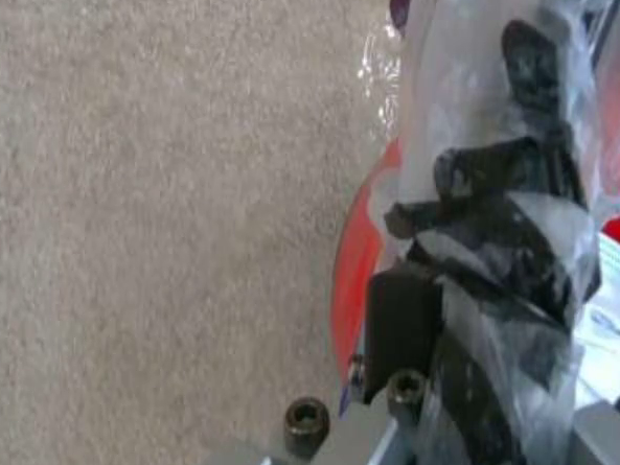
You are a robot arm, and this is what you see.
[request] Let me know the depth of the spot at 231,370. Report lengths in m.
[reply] 0.36
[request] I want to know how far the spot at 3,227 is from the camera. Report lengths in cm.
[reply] 35
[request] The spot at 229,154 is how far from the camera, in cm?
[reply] 38
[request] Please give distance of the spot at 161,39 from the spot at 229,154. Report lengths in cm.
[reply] 8
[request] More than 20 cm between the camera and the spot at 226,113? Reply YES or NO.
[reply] YES
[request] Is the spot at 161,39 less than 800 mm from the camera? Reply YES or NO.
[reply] YES
